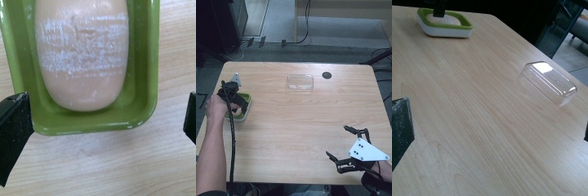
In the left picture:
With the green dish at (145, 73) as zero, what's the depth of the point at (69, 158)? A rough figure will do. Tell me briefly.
About 5cm further away.

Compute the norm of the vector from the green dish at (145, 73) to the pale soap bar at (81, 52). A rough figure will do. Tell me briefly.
Around 4cm.

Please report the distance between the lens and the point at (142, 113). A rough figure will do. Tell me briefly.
12cm or so.

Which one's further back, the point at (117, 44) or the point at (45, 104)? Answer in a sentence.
The point at (45, 104) is deeper.

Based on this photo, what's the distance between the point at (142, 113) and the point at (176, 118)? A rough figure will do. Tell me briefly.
Around 6cm, point to point.

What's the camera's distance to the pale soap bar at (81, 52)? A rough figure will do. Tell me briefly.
10cm.

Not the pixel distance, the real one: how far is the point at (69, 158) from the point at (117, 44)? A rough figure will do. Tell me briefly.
Estimated: 12cm.

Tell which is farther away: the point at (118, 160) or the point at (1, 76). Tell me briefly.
The point at (118, 160), I'd say.

